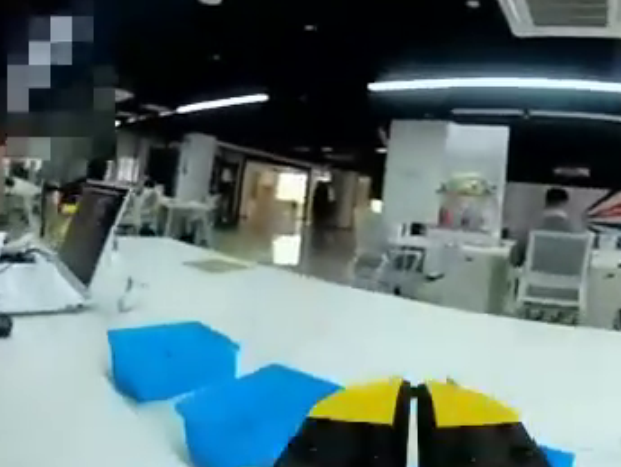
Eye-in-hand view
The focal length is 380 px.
- By how much does the camera's distance to the spot at pixel (220, 150) exceed its distance to the spot at pixel (130, 274)? Measure in feet.
- 12.1 feet
- By how much does the camera's distance to the spot at pixel (265, 240) exceed its distance to the spot at pixel (373, 316)? Measure in feet.
- 11.5 feet
- By how much does the camera's distance to the spot at pixel (335, 163) exceed its distance to the spot at pixel (548, 74)? Measure in feet.
- 5.4 feet
- depth from camera for the spot at pixel (353, 417)
Measure in feet.
- 0.3 feet
- Say how far the spot at pixel (335, 163) is from the spot at pixel (353, 417). Measure in feet.
- 13.9 feet
- Say how far the spot at pixel (265, 240) is from the spot at pixel (220, 150). Measure in feet.
- 4.3 feet
